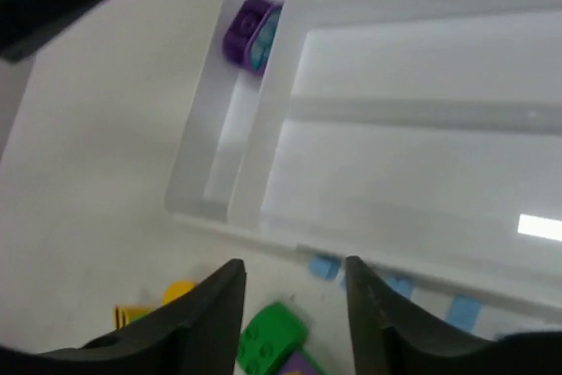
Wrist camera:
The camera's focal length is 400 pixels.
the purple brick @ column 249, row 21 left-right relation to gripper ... left
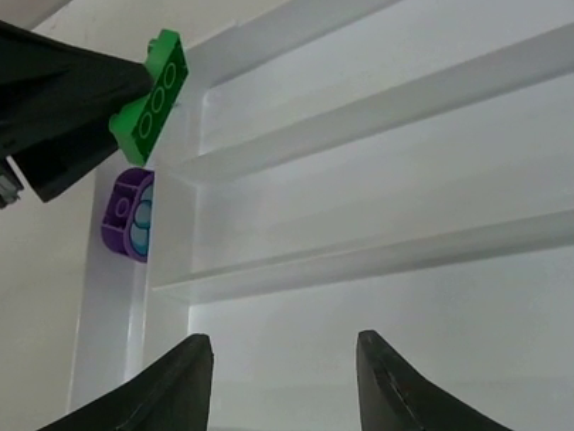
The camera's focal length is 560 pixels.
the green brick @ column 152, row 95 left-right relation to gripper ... left
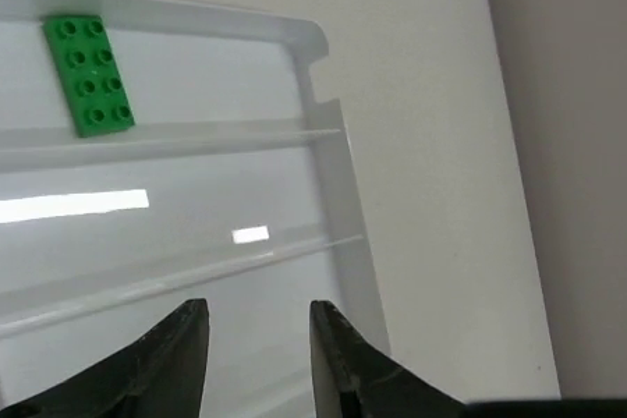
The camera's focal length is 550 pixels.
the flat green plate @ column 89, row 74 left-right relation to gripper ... left
